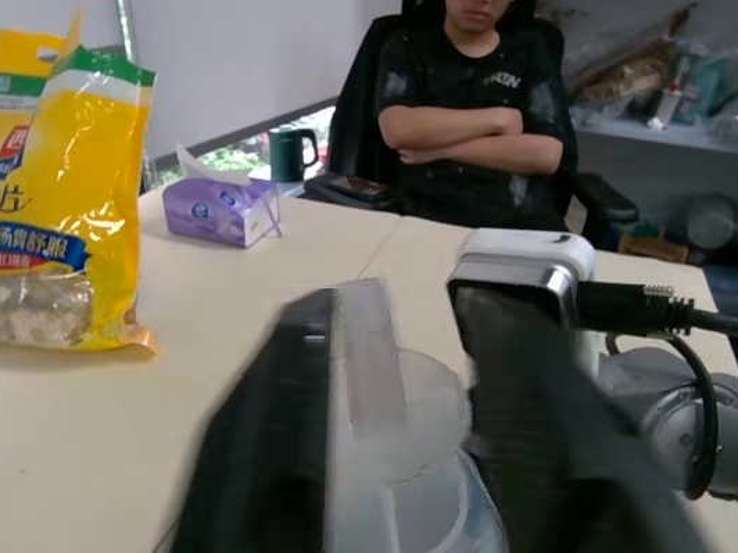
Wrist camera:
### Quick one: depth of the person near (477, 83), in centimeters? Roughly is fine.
approximately 117 cm

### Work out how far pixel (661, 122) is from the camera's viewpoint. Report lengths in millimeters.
approximately 1417 mm

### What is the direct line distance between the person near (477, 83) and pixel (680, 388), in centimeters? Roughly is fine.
approximately 103 cm

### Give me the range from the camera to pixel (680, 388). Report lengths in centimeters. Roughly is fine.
approximately 26 cm

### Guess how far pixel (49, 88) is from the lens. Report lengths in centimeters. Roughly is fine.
approximately 45 cm

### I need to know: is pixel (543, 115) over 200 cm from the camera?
no

